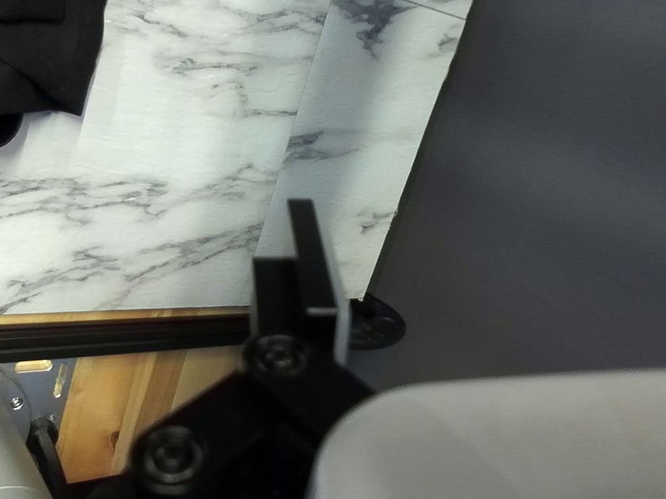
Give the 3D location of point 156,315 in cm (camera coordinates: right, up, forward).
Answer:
(-14.0, -5.3, 56.0)

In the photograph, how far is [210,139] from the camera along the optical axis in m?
0.52

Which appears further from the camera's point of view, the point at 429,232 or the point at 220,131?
the point at 429,232

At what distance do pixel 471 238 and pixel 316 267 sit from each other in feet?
1.85

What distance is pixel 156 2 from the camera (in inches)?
17.62

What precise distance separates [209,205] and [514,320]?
0.917 feet

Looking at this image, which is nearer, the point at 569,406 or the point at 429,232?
the point at 569,406

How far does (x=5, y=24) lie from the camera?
1.195 feet

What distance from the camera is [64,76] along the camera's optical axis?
0.40 m

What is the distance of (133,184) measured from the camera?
1.623 feet

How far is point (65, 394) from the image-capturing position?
1.764ft

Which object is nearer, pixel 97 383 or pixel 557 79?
pixel 97 383

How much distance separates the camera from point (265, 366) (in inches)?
4.00

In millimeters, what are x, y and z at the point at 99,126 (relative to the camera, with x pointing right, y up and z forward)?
(-154, 82, 458)

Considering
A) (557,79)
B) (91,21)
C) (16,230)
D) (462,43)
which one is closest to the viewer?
(91,21)

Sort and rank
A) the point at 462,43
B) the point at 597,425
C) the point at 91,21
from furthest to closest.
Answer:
the point at 462,43, the point at 91,21, the point at 597,425

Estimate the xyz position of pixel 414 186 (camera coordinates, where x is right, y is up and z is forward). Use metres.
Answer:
(0.075, 0.061, 0.700)

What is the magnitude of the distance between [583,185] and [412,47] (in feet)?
0.58

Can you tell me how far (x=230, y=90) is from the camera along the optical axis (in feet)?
1.69

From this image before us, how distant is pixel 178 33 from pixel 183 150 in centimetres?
8.6

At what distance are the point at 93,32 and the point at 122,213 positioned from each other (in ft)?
0.45

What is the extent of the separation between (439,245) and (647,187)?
0.608 ft

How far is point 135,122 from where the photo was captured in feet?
1.56
